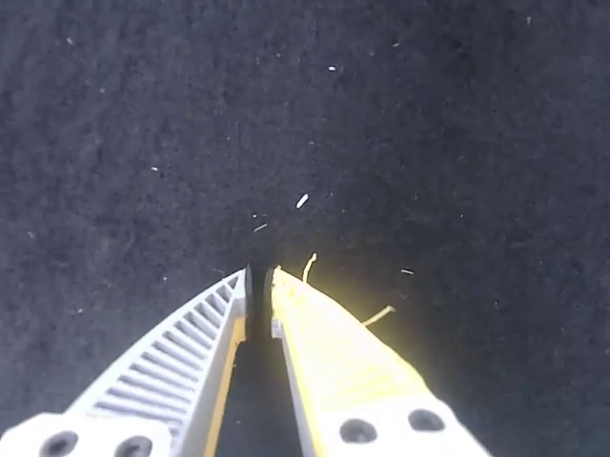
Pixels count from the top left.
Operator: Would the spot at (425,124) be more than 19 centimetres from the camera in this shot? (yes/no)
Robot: No
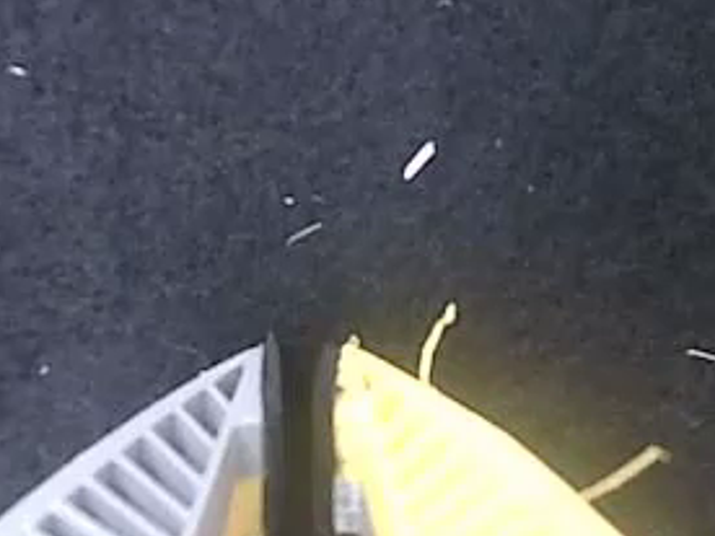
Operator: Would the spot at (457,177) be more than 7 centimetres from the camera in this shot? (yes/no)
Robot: Yes
